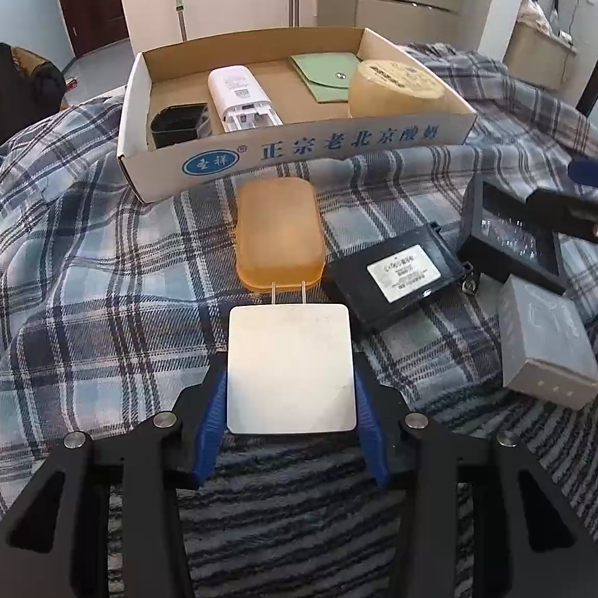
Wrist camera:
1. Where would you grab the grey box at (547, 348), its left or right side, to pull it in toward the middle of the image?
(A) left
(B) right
A
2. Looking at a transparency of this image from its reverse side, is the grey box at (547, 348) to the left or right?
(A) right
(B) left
B
